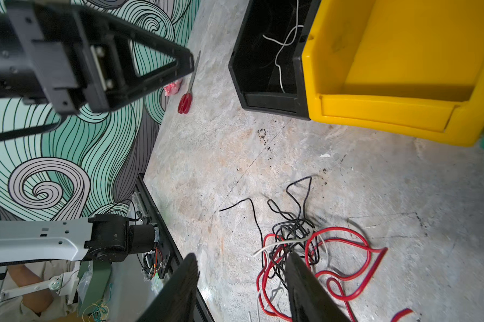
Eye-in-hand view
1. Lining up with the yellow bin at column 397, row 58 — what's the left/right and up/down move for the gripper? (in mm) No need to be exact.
Roughly 157 millimetres right and 90 millimetres up.
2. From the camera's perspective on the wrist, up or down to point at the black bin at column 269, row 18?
The gripper should go up.
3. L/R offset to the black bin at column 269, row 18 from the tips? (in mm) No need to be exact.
It comes to 47 millimetres right.
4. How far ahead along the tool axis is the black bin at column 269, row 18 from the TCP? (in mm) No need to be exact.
Looks like 265 millimetres.
